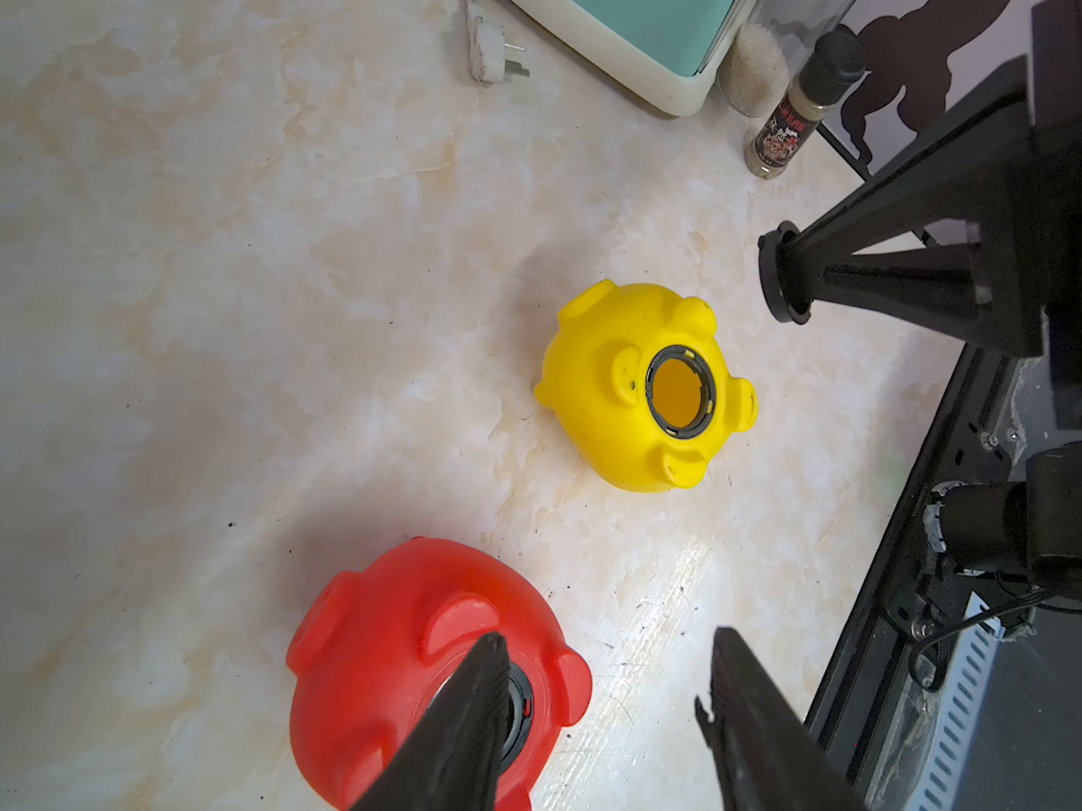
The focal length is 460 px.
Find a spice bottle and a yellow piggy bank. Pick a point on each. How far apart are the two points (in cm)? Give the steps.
Spice bottle: pixel (835, 64), depth ≈ 33.1 cm
Yellow piggy bank: pixel (637, 386), depth ≈ 22.9 cm
Difference across the image ≈ 26.4 cm
Depth difference = 33.1 - 22.9 = 10.2 cm
Total distance = √(difference across the image² + depth difference²) = √(26.4² + 10.2²) = 28.3 cm
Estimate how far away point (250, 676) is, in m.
0.235
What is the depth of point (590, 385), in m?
0.236
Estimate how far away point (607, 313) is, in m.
0.244
